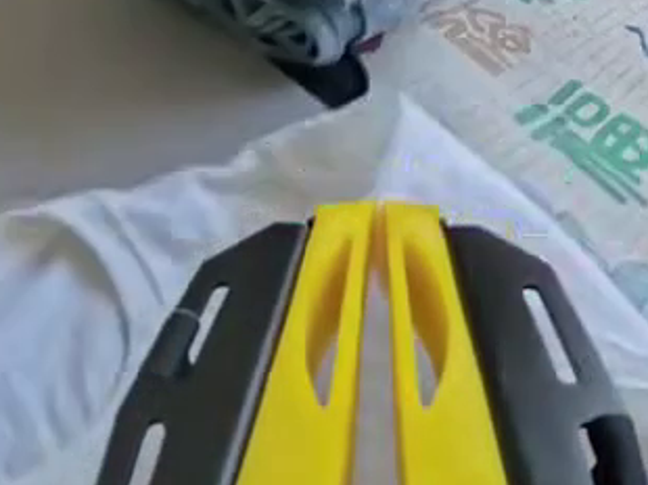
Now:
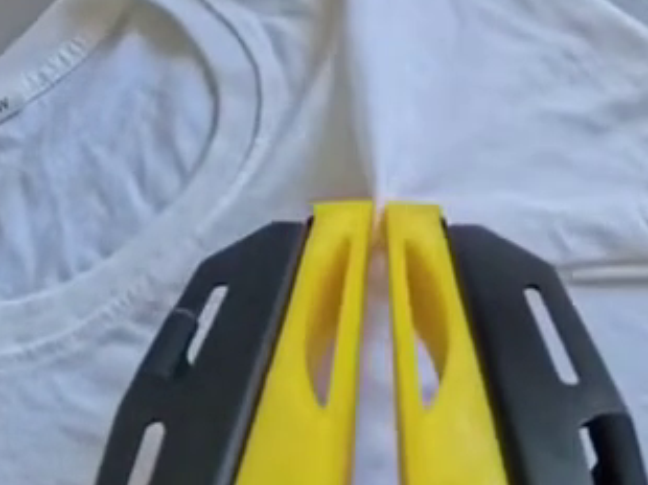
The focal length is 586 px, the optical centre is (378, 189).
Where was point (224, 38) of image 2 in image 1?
[142, 285]
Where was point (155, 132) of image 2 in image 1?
[68, 367]
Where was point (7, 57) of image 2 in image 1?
out of view
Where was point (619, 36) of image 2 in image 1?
hidden
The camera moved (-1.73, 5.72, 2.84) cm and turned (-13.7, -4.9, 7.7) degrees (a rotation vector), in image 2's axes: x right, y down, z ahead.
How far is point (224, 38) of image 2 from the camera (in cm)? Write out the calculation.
Same point in image 1: (142, 285)
Lens distortion: too large to triangulate
Depth ≈ 23.4 cm
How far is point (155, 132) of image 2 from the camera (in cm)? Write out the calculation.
Same point in image 1: (68, 367)
Lens distortion: too large to triangulate
Depth ≈ 21.5 cm
